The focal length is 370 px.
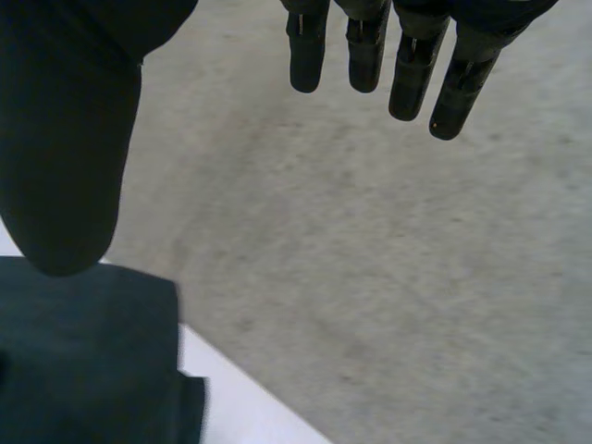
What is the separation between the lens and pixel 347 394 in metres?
0.65

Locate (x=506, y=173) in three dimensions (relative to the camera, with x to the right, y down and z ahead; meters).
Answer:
(0.357, -0.076, 0.605)

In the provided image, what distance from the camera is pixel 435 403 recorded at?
2.039ft

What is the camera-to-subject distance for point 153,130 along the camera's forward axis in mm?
704

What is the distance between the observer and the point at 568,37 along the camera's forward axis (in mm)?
590

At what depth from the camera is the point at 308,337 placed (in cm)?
65.7

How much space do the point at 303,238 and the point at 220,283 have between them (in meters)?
0.18

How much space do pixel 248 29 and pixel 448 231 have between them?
516 mm

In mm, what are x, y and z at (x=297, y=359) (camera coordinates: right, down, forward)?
(8, 255, 660)

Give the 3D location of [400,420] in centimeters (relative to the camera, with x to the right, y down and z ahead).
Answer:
(18.9, 35.1, 63.0)

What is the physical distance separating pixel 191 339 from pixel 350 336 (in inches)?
11.20

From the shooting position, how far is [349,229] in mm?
646

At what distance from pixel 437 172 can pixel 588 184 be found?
0.23 metres

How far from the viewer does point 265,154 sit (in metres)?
0.67

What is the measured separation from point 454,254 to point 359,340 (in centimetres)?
22.2

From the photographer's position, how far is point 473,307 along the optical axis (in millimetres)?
612

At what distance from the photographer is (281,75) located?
667 millimetres

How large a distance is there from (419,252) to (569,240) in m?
0.24
